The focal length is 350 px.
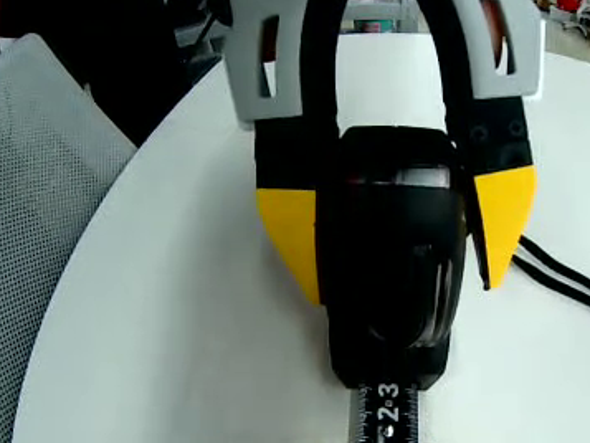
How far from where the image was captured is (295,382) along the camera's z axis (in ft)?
0.461

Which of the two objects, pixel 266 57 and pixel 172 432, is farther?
pixel 172 432

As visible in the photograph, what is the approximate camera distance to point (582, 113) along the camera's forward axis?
26.3 centimetres

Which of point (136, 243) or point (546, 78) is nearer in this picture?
point (136, 243)

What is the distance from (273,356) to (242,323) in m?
0.025

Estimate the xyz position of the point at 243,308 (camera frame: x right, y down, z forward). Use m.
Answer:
(-0.027, 0.043, 0.174)

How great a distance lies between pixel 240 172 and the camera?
25.7cm

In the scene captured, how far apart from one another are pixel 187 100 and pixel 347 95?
200 millimetres

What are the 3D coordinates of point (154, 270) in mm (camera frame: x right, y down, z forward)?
(-90, 26, 207)

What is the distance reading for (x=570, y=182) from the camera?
0.193 metres

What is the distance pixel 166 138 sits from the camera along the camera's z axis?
33.5 centimetres

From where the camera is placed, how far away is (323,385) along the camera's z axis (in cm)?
13.7

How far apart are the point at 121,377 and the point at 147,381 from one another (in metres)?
0.020

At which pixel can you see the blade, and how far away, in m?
(385,425), 0.103 m

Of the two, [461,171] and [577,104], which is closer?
[461,171]

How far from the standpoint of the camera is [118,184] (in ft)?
0.975

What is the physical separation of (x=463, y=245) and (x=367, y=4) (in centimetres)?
97.8

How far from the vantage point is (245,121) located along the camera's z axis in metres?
0.111
